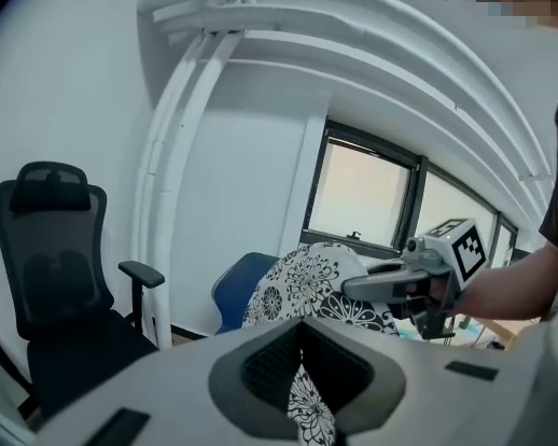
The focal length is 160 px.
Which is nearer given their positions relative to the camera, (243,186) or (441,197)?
(243,186)

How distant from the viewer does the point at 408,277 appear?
149 mm

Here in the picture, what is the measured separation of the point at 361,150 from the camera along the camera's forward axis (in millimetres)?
1068

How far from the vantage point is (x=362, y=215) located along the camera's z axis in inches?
45.89

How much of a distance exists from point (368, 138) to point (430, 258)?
4.015 ft

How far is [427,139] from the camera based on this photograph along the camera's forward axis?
816 mm

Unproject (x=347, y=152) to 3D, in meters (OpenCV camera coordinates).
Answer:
(0.505, -0.544, 1.122)

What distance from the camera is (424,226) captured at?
3.612 feet

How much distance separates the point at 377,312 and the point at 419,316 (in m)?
0.071

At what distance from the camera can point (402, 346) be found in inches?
1.99

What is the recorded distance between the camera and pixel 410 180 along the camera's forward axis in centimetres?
106.4

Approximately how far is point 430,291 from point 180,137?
0.925m

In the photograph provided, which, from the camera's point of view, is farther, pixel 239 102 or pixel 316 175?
pixel 316 175

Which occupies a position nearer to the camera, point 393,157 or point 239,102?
point 239,102

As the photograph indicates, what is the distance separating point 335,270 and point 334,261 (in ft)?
0.048

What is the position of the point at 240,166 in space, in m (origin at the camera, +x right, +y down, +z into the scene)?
(-0.207, -0.304, 0.856)

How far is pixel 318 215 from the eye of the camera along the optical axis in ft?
3.880
